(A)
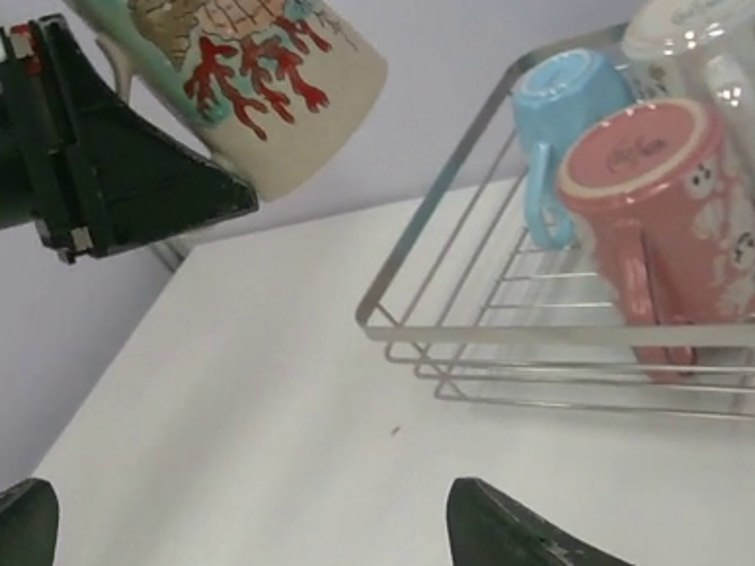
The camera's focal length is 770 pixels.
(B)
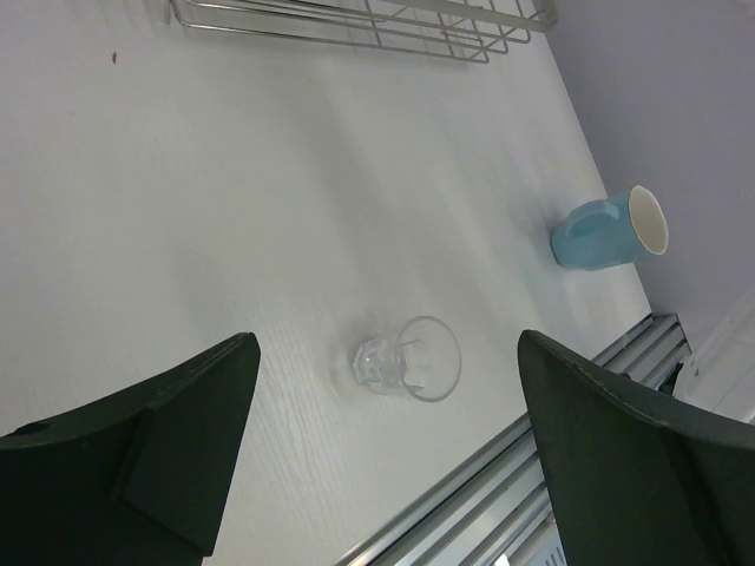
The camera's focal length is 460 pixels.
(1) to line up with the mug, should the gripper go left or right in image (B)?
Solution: Right.
